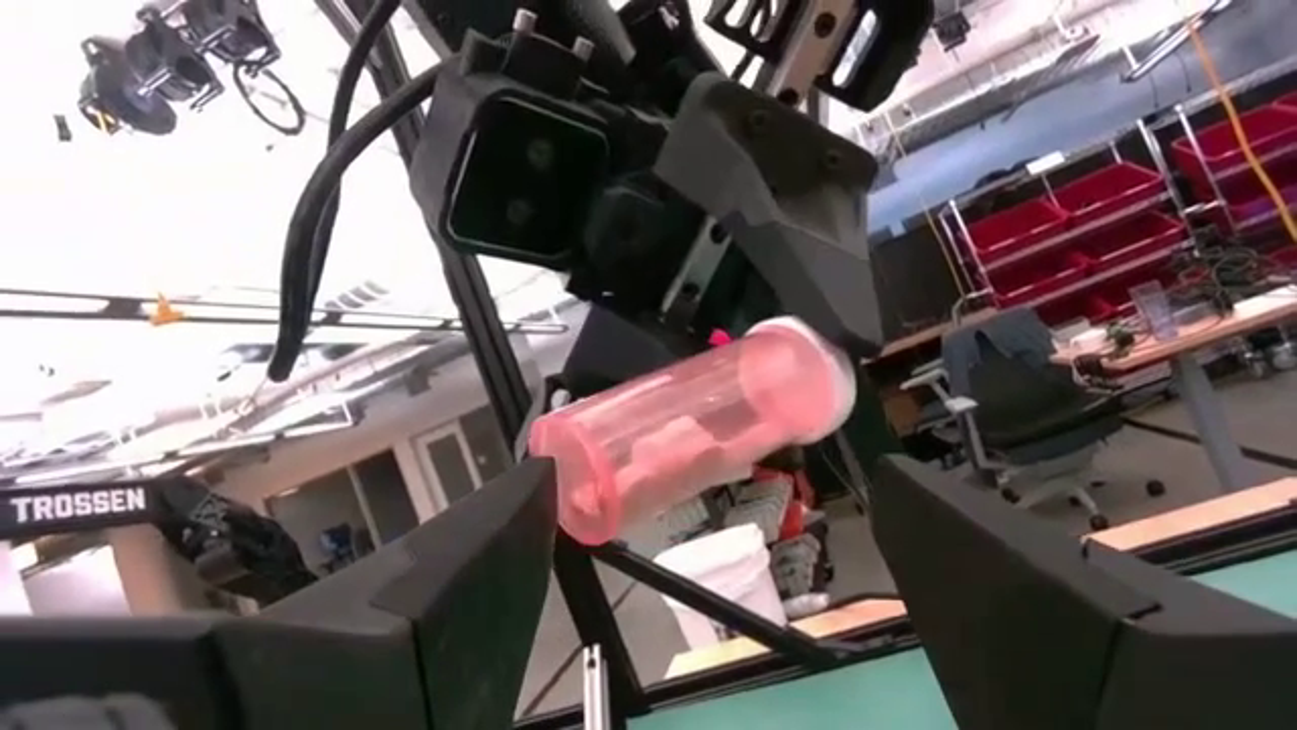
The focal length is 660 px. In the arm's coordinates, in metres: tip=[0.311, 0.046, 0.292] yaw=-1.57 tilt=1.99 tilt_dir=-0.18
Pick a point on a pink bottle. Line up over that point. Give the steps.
Pink bottle: pixel (669, 436)
Spot straight below the gripper: (714, 478)
Gap right in the image ≈ -0.005 m
Gap up in the image ≈ -0.005 m (as if seen from straight overhead; perspective puts the point's pixel above the landing spot)
Image right, in the arm's axes = (cos(yaw), sin(yaw)) = (cos(-1.57), sin(-1.57)) = (0.001, -1.000)
Image up, in the arm's axes = (-sin(yaw), cos(yaw)) = (1.000, 0.001)
Move = gap right × image right + gap up × image up = -0.005 × (0.001, -1.000) + (-0.005) × (1.000, 0.001) = (-0.005, 0.005) m
Target = tip + move = (0.311, 0.046) + (-0.005, 0.005) = (0.306, 0.051) m
Length of the move = √((-0.005)² + 0.005²) = 0.007 m
Lined up before moving (within 0.02 m)? 0.007 < 0.02, so yes
